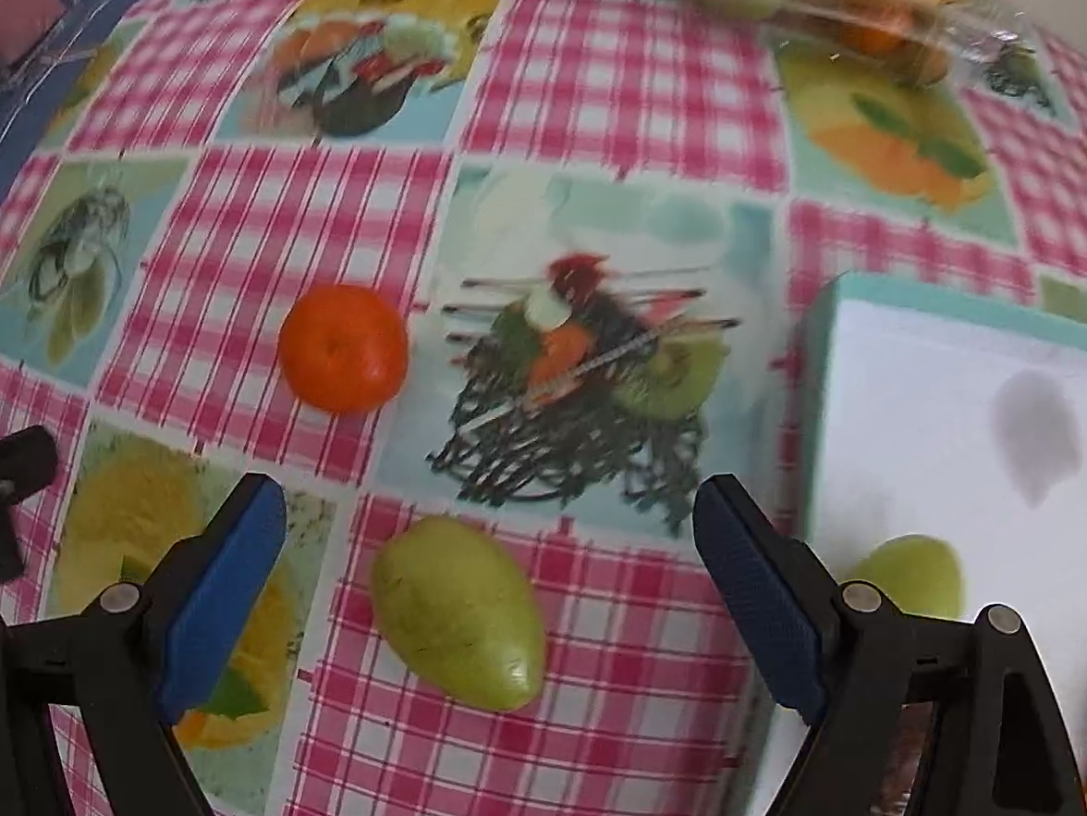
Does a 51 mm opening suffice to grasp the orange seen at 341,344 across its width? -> yes
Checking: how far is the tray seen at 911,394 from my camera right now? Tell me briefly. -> Roughly 147 mm.
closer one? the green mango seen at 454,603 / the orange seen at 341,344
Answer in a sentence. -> The green mango is nearer the lens.
